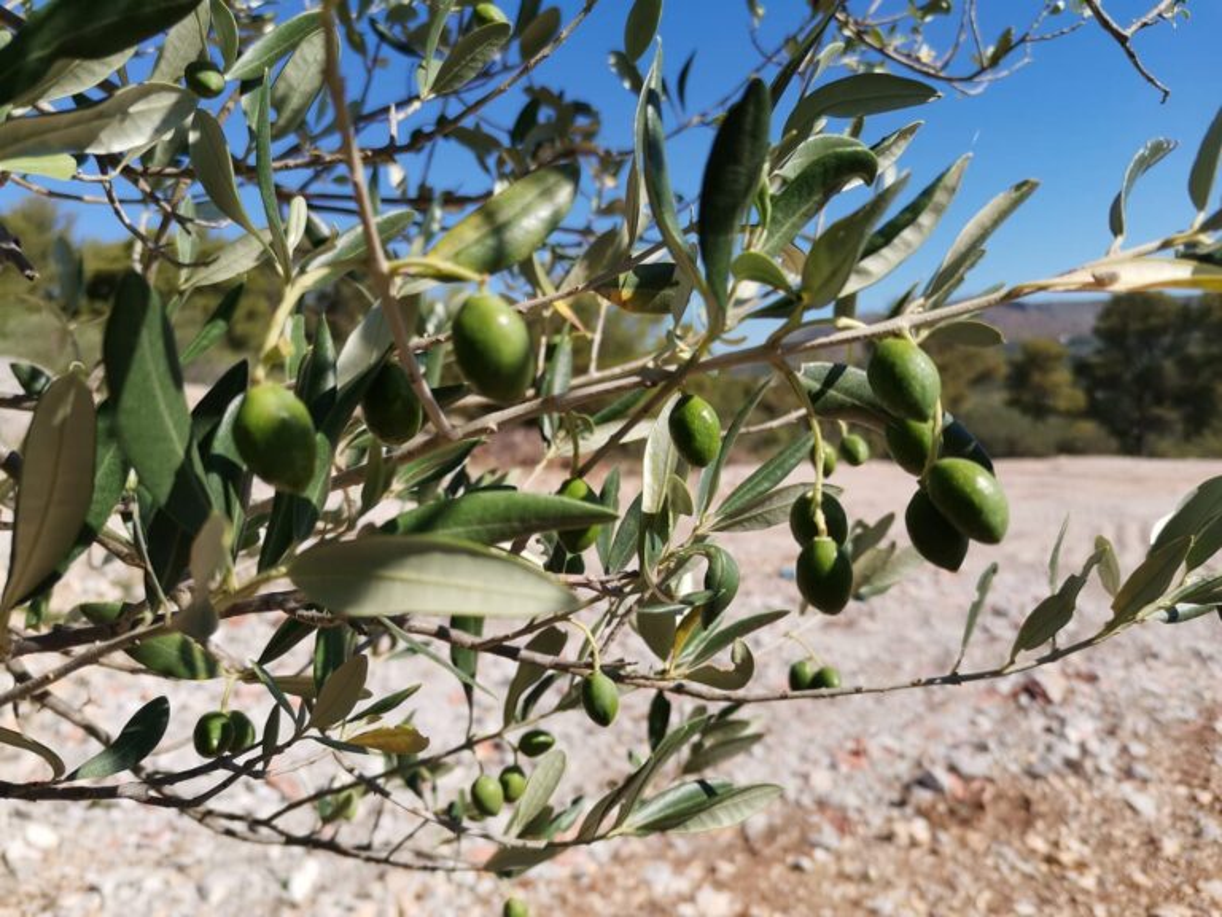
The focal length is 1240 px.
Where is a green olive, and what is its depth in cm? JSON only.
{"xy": [277, 437], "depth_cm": 24.0}
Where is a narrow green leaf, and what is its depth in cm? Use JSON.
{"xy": [425, 580], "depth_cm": 23.0}
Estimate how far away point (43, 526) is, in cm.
26.7
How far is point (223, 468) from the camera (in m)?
0.289
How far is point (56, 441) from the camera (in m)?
0.255
